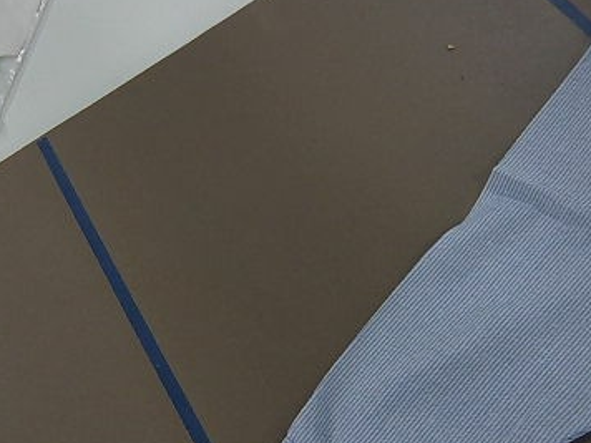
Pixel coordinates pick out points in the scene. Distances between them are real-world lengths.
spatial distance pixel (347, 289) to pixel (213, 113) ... 18.9 cm.
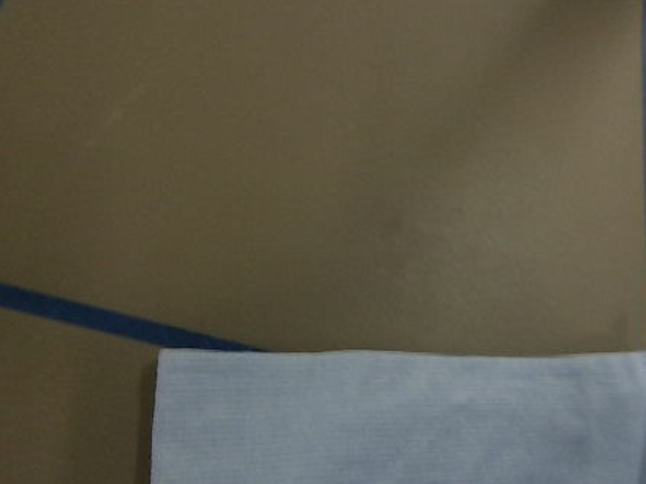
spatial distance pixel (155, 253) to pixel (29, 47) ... 11.8 cm.
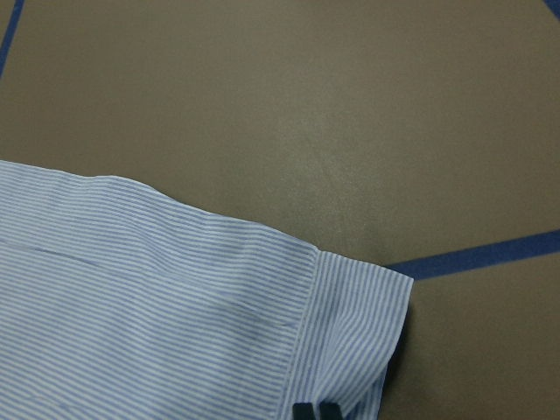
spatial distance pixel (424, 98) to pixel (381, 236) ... 9.0 cm.
